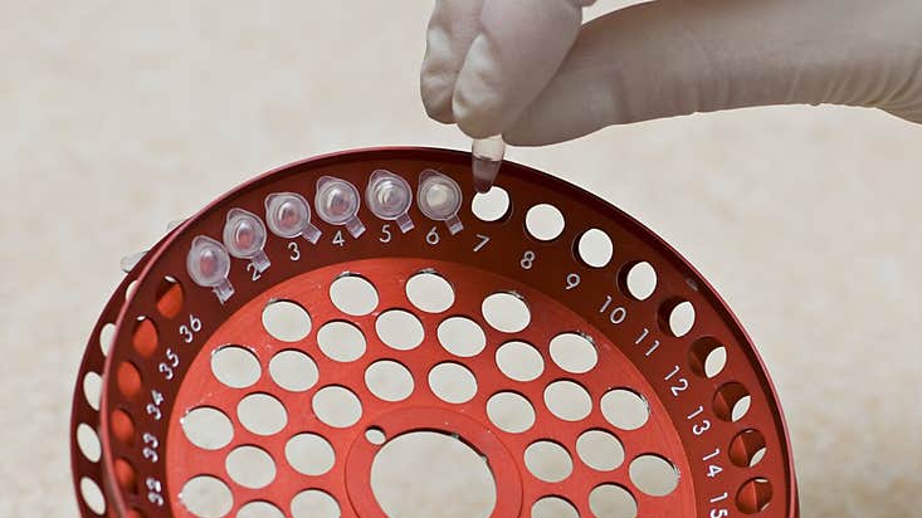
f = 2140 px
(1) Range to the point at [416, 231]?
[a] 38.7 cm
[b] 19.2 cm
Solution: [a]
(2) What depth does the camera see the microcentrifuge tube at [210, 267] at?
[a] 18.2 cm
[b] 36.7 cm
Solution: [b]
(3) For the log: distance between the microcentrifuge tube at [210, 267] and the point at [416, 231]?
[a] 2.4 cm
[b] 4.1 cm
[c] 1.4 cm
[d] 6.9 cm
Solution: [b]
